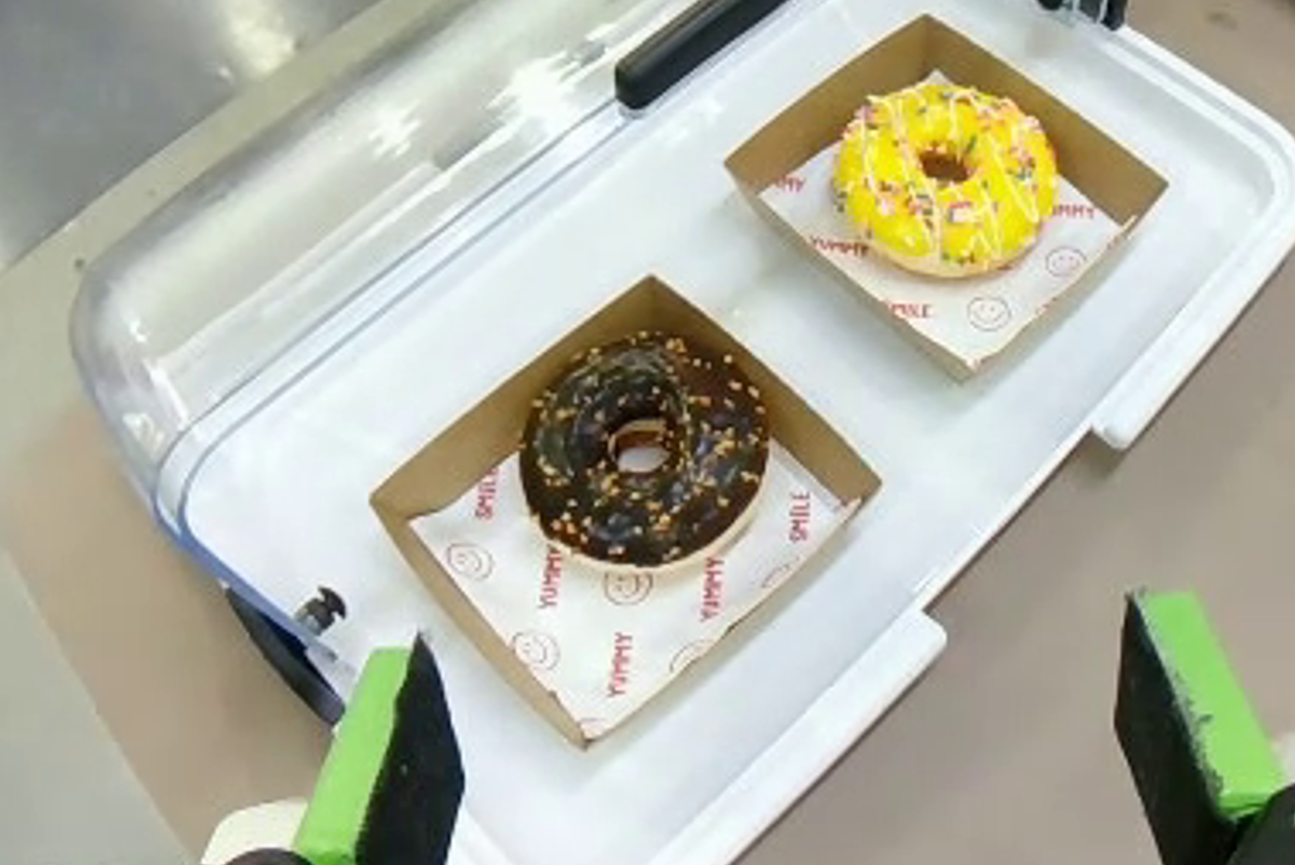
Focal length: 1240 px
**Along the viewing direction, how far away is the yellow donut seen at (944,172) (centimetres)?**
52.4 centimetres

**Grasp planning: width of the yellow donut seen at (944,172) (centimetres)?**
9.3 centimetres

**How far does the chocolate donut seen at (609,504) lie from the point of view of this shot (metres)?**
0.441 metres

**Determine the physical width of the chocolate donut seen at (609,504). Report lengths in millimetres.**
90 millimetres

